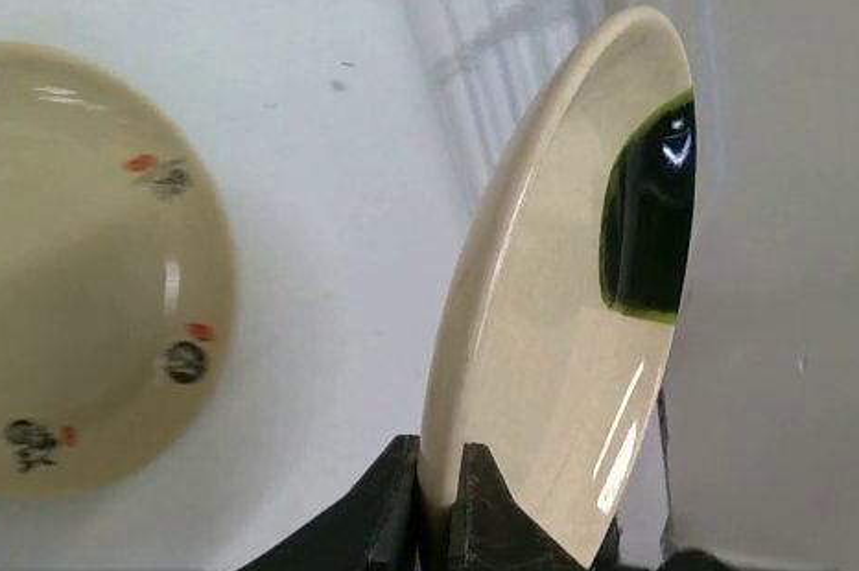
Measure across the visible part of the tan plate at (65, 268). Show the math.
Real span ≈ 15.2 cm
Edges: (62, 54), (62, 492)
Apparent span = 492 - 54 = 438 px
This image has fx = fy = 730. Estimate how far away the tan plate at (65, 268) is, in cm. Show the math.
Depth = focal length * real span / apparent span = 730 * 15.2 / 438 = 25.3 cm
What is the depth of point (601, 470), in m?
0.223
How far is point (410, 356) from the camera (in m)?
0.464
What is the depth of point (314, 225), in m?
0.379
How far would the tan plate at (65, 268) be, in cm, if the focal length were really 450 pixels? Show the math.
Depth = focal length * real span / apparent span = 450 * 15.2 / 438 = 15.6 cm
